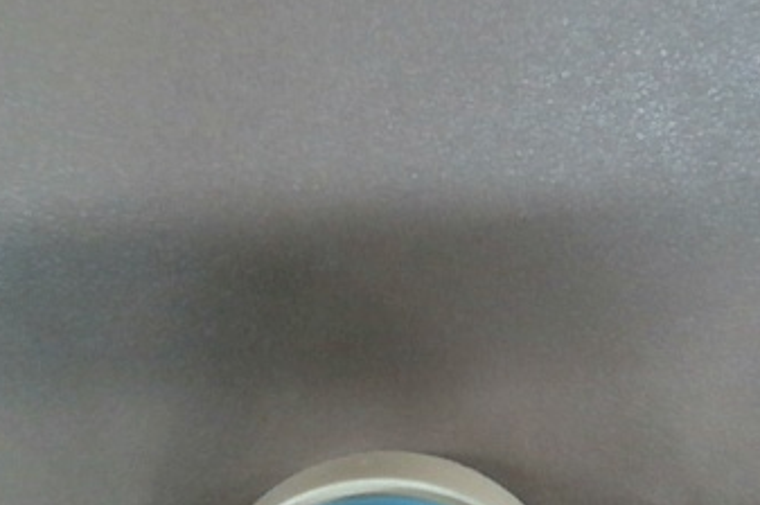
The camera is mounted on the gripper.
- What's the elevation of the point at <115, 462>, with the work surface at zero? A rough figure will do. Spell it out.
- Zero inches.
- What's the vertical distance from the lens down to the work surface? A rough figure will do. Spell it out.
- Six inches.
